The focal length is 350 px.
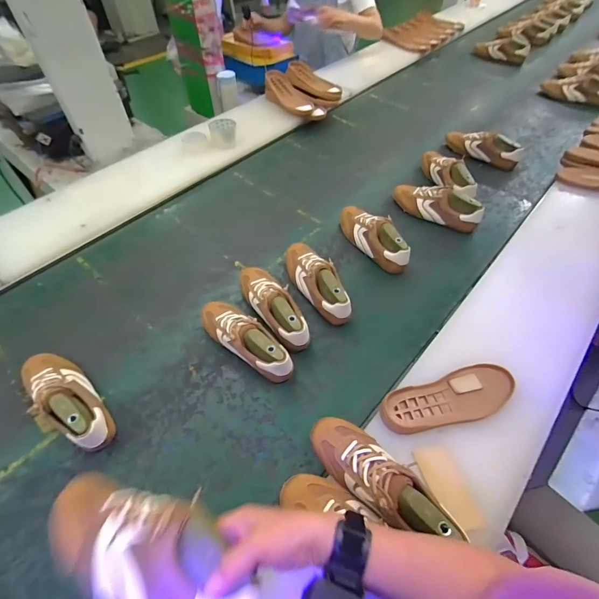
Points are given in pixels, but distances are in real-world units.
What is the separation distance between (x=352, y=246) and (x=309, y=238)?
123 mm

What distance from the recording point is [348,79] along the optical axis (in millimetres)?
1605

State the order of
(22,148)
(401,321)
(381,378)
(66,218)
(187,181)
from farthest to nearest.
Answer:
(22,148)
(187,181)
(66,218)
(401,321)
(381,378)

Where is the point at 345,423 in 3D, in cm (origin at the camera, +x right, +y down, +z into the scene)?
(7.6, 20.8, 57.8)

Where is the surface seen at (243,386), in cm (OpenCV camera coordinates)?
(-11.7, 18.2, 72.4)

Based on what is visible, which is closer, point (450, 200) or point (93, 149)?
point (450, 200)

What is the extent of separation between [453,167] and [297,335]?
77.0cm

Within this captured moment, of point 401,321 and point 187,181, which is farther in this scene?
point 187,181

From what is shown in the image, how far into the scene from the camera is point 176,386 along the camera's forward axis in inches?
28.44

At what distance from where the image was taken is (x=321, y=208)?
41.28 inches

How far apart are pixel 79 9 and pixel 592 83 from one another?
1934 millimetres

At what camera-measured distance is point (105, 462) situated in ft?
2.046

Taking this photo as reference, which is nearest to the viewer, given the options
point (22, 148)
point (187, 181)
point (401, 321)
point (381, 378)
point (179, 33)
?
point (381, 378)

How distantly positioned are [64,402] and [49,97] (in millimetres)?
987

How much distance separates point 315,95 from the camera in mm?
1352

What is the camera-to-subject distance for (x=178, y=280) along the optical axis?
908 mm

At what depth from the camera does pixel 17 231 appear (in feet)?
2.853

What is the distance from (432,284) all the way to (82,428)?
31.93 inches

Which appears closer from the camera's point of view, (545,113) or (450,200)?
(450,200)

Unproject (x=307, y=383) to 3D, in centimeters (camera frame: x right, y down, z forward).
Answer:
(1.8, 18.0, 74.2)

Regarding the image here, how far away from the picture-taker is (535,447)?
607 millimetres

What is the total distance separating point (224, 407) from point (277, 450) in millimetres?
139

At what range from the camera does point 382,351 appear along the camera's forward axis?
77.6cm
